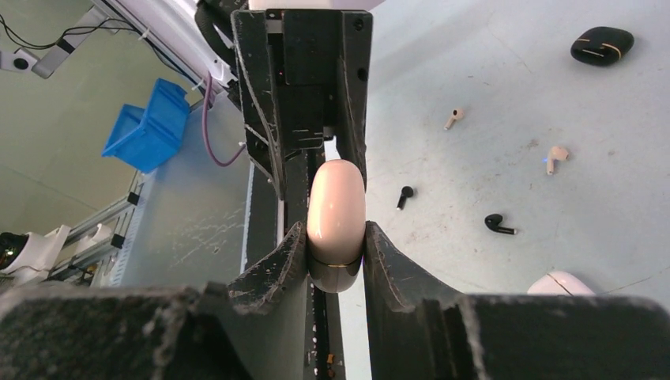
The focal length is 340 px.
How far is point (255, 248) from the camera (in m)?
0.522
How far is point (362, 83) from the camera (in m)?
0.228
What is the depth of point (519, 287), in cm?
31.2
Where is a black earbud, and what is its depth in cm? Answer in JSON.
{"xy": [494, 219], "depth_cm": 34.7}
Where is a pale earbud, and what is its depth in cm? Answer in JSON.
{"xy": [559, 153], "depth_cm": 34.8}
